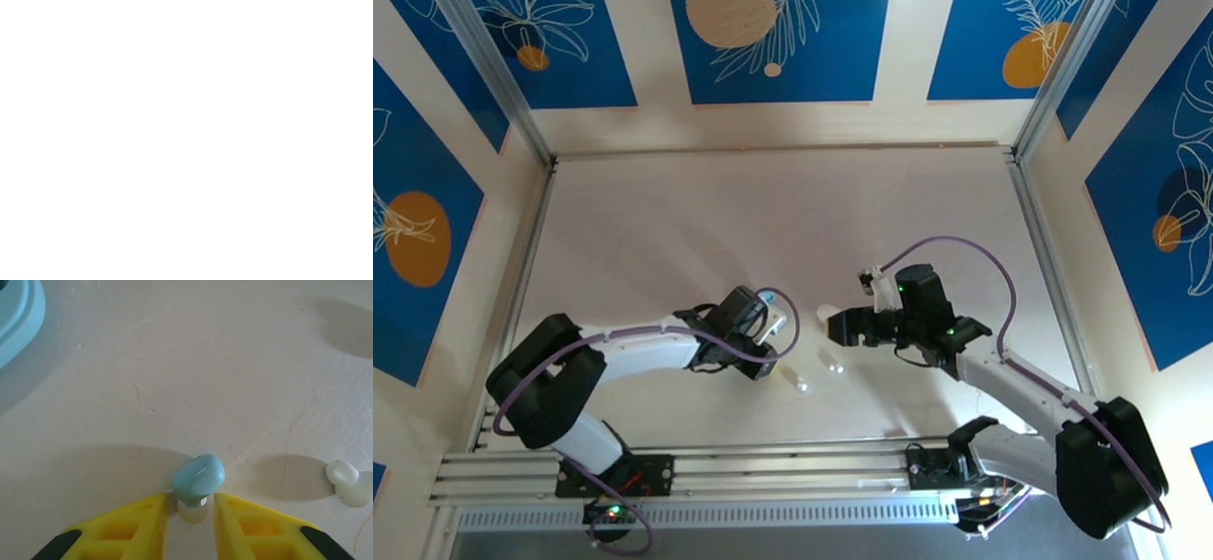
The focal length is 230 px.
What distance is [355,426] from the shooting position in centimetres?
11.4

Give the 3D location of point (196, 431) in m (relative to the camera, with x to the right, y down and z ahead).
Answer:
(0.004, 0.005, 0.096)

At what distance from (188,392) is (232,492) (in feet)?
0.157

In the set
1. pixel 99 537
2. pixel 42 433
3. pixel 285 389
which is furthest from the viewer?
pixel 285 389

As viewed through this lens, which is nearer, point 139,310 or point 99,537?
point 99,537

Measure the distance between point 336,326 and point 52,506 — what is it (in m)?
0.147

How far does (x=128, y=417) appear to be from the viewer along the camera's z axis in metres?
0.090

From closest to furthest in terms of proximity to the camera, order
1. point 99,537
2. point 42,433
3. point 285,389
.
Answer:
point 99,537 < point 42,433 < point 285,389

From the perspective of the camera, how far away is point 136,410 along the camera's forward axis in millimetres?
91

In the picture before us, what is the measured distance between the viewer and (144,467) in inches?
3.63

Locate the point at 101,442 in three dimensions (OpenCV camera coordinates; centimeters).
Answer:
(-3.3, 0.9, 8.8)

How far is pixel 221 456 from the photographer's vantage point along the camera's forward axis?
99 mm

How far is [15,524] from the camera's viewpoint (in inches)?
3.27

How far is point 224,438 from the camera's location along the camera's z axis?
9.9 centimetres

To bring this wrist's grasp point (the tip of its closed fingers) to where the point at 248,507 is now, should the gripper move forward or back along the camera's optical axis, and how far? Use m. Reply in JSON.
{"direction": "back", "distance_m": 0.017}

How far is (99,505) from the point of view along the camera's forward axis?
0.089m

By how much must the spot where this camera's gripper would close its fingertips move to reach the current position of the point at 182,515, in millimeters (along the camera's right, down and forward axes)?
(-4, 5, 2)

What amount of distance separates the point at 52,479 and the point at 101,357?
49mm

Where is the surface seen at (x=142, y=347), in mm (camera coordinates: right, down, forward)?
(-17, -28, 90)

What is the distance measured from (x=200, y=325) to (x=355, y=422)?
0.091 meters

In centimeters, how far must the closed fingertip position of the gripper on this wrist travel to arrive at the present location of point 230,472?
2.2

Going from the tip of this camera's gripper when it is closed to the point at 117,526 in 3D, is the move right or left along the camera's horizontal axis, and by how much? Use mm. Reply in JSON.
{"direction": "left", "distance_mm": 24}

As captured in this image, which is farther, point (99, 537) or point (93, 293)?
point (93, 293)

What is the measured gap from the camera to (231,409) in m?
0.099

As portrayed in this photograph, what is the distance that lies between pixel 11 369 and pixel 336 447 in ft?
0.469
